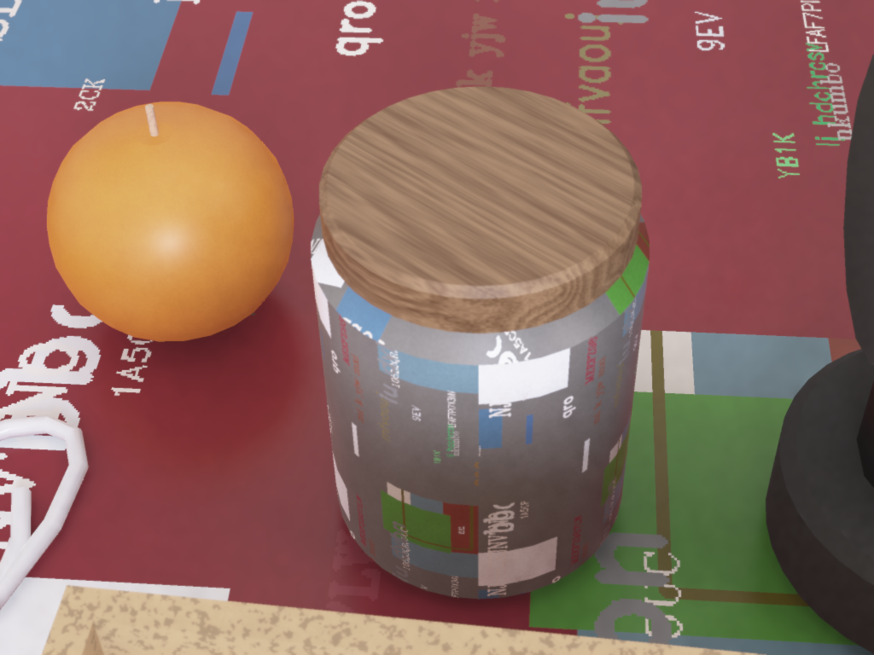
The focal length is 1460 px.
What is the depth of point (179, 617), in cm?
26.4
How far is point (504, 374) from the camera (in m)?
0.34
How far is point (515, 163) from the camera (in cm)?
35.1
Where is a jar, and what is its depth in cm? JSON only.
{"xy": [480, 335], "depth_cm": 33.2}
